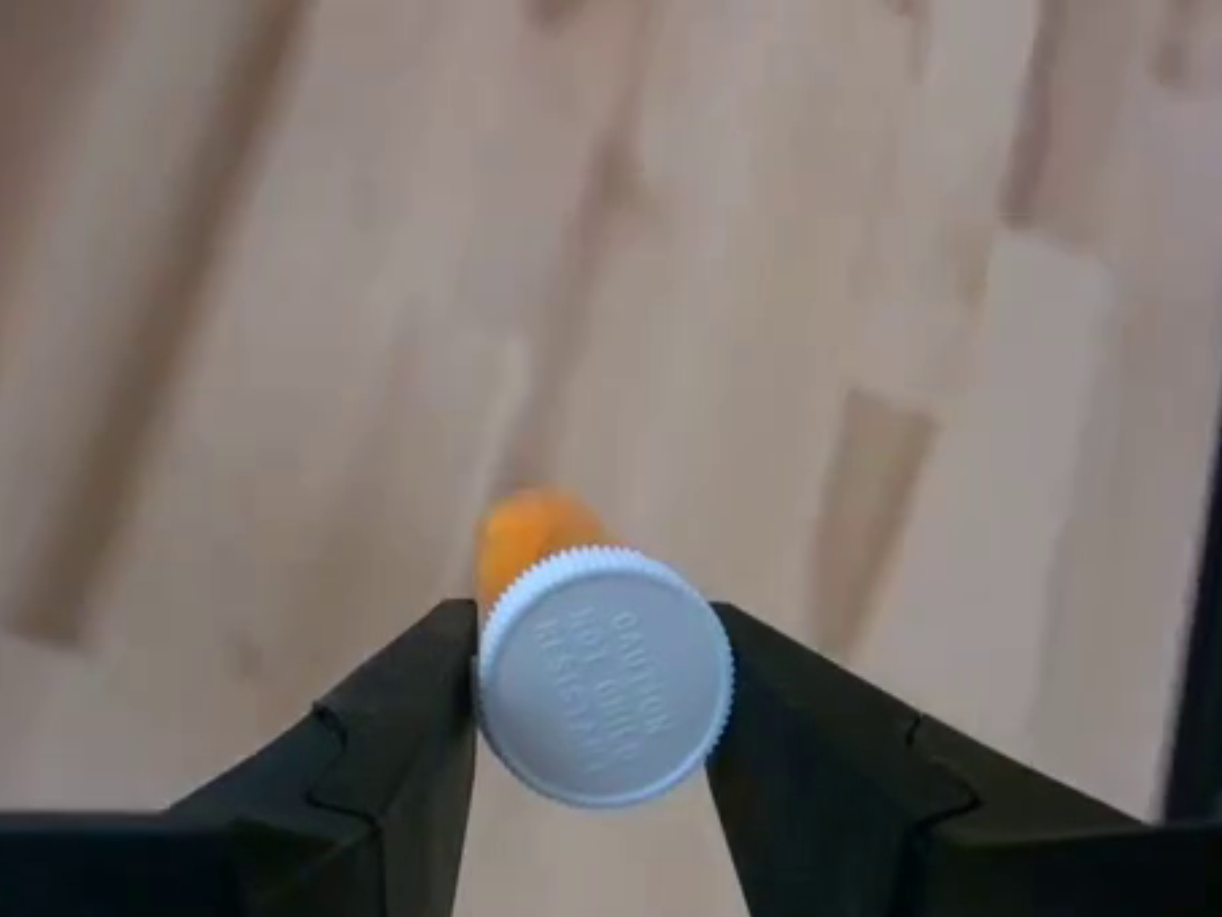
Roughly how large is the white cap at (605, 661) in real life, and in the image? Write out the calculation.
Actual size ≈ 2.7 cm
Endpoints: (605, 548), (605, 807)
Apparent size = 807 − 548 = 259 px
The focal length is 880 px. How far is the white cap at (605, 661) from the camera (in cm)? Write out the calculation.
Distance = focal length × actual size / apparent size = 880 × 2.7 / 259 = 9.2 cm
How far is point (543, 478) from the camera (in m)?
0.25
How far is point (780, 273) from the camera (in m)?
0.27
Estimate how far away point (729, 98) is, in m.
0.27
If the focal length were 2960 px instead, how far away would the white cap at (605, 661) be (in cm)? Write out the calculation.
Distance = focal length × actual size / apparent size = 2960 × 2.7 / 259 = 30.9 cm
